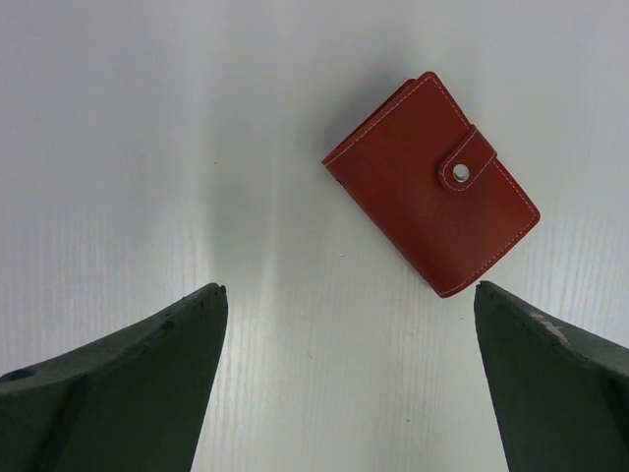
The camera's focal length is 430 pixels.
How long is the holder at (432, 186) from one end to the other?
A. 11 centimetres
B. 28 centimetres
C. 17 centimetres
D. 6 centimetres
A

How wide do my fingers need to spread to hold the holder at (432, 186)?
A. 2 centimetres
B. 7 centimetres
C. 15 centimetres
D. 4 centimetres
B

